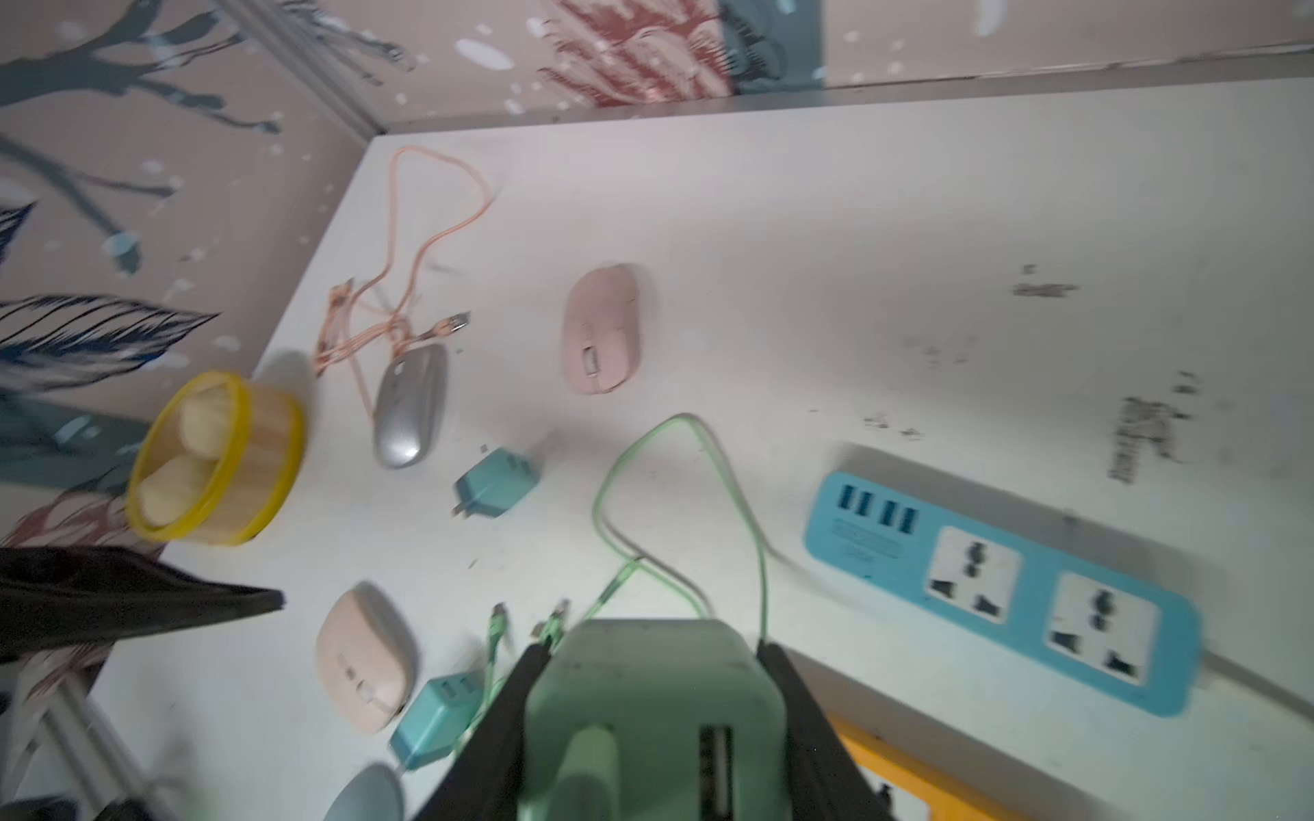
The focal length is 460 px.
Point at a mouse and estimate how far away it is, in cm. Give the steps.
Position in the image: (599, 334)
Edge pixels: (599, 268), (601, 392)
Span in pixels = √((601 - 599)² + (392 - 268)²) = 124 px
True span ≈ 9.9 cm
Distance = focal length · true span / span in pixels = 460 · 9.9 / 124 = 36.7 cm
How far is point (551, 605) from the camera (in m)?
0.335
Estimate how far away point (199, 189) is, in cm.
54.6
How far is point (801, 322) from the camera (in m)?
0.331
